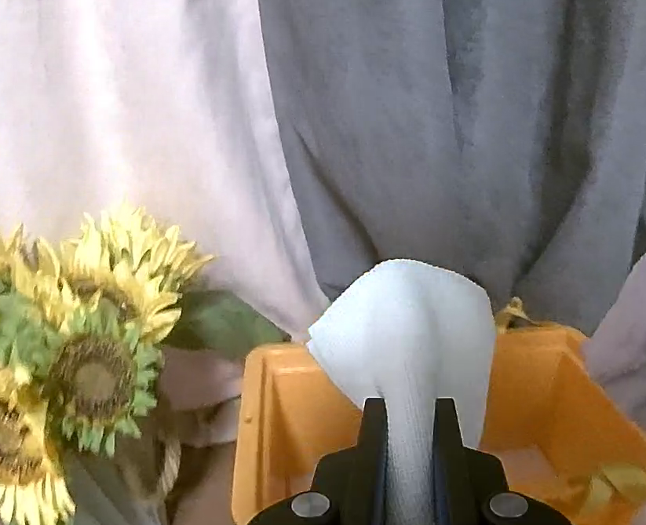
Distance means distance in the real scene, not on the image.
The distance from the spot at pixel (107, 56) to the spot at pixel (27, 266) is 18.0 centimeters.
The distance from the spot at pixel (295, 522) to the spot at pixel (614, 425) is 32.4 centimeters.
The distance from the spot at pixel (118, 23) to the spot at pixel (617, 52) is 38.3 centimeters.
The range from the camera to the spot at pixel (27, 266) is 24.4 centimeters.
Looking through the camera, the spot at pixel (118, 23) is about 31.2 centimeters away.
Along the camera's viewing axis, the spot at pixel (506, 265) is 43.1 centimeters out.
